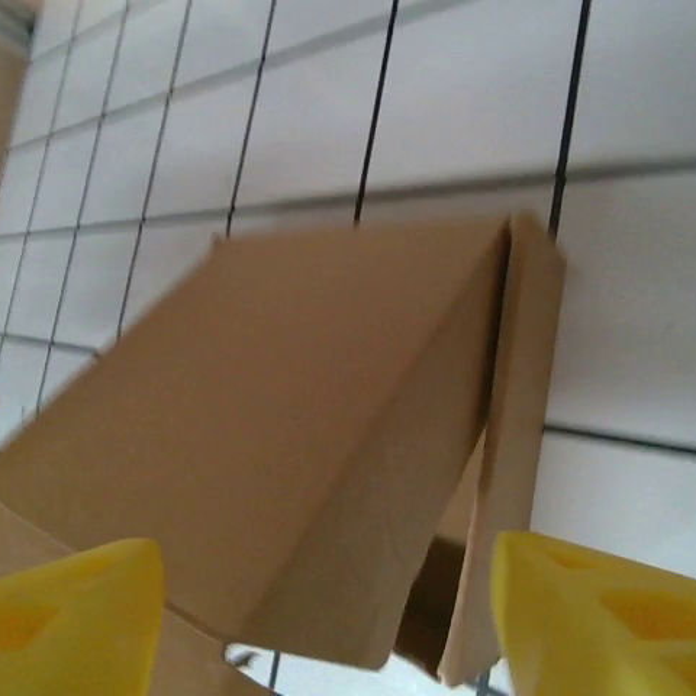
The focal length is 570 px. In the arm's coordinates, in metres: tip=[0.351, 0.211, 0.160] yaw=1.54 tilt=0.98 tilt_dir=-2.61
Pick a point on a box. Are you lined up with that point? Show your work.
Box: pixel (283, 421)
Spot straight below the gripper: (581, 546)
Gap right in the picture: about -0.045 m
Gap up in the picture: about 0.036 m
Picture right, in the arm's axes = (cos(yaw), sin(yaw)) = (cos(1.54), sin(1.54)) = (0.031, 1.000)
Picture up, in the arm's axes = (-sin(yaw), cos(yaw)) = (-1.000, 0.031)
Move = gap right * picture right + gap up * picture up = -0.045 * (0.031, 1.000) + 0.036 * (-1.000, 0.031) = (-0.037, -0.044) m
Goal = tip + move = (0.351, 0.211) + (-0.037, -0.044) = (0.314, 0.167) m
Distance to move = sqrt((-0.037)^2 + (-0.044)^2) = 0.057 m
Lined up (within 0.02 m)? 0.057 >= 0.02, so no
